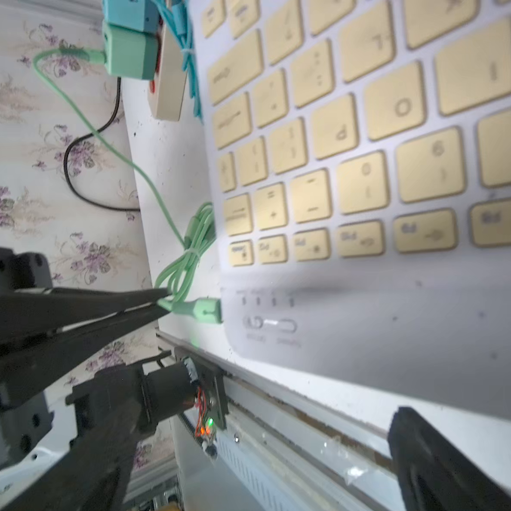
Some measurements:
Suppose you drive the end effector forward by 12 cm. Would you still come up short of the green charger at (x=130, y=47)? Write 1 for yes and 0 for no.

1

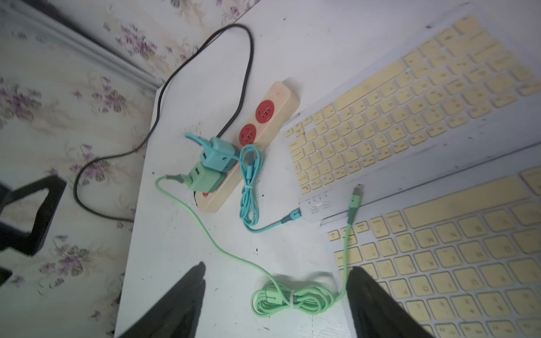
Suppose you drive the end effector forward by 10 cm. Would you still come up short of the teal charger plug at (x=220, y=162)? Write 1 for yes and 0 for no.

1

